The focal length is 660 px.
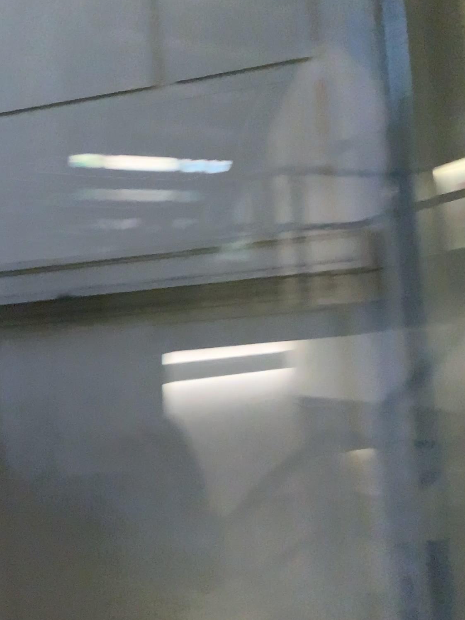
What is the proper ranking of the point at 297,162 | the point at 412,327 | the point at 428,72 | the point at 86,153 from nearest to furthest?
the point at 428,72, the point at 412,327, the point at 297,162, the point at 86,153

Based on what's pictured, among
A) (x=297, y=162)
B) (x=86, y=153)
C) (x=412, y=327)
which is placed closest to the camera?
(x=412, y=327)

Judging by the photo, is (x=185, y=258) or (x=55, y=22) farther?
(x=55, y=22)

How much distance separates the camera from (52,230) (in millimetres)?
1662

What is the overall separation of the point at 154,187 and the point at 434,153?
66 centimetres

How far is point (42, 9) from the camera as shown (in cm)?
169

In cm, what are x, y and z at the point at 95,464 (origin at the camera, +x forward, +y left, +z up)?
(164, 34, -38)

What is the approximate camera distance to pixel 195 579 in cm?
157

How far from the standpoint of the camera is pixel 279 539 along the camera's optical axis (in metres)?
1.54

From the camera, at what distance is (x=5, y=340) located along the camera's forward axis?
66.3 inches

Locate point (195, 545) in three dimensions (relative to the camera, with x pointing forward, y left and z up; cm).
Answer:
(158, 9, -55)

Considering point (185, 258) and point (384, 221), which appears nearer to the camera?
point (384, 221)

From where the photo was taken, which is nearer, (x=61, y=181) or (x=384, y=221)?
(x=384, y=221)

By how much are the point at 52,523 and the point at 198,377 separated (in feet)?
1.74

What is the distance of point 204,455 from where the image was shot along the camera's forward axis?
160 centimetres

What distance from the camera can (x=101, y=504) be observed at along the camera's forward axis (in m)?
1.64

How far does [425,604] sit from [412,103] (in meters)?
1.06

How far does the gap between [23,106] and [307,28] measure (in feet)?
2.43

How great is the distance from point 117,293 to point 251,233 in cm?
36

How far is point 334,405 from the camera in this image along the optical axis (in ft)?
5.00

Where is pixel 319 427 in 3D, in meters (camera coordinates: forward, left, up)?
(1.53, -0.20, -0.27)

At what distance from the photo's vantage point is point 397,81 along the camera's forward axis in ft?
4.65

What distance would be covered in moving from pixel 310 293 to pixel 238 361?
0.76ft
